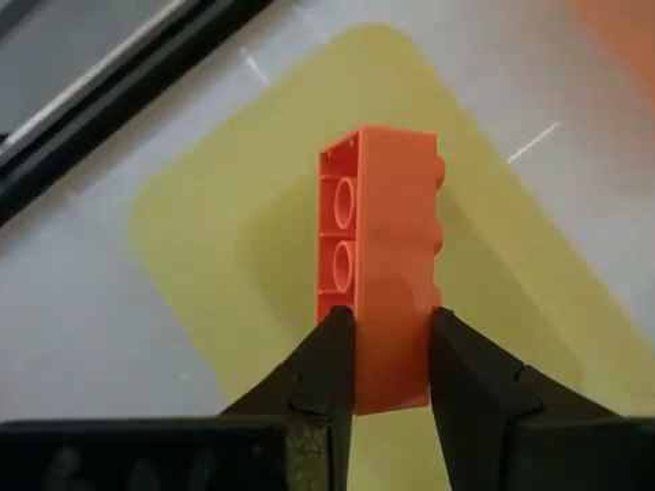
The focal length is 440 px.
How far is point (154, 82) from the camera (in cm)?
23.7
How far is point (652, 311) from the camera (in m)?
0.197
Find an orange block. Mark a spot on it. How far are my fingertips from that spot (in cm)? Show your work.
Where the fingertips would meet: at (391, 327), depth ≈ 11.0 cm
Orange block: at (381, 165), depth ≈ 9.7 cm
Forward = object depth − fingertip depth = 9.7 − 11.0 = -1.3 cm
Right of the fingertips ≈ -0.3 cm
Down from the fingertips ≈ -3.8 cm
Straight-line distance = √(forward² + right² + down²) = √((-1.3)² + (-0.3)² + (-3.8)²) = 4.0 cm
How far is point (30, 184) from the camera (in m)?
0.242
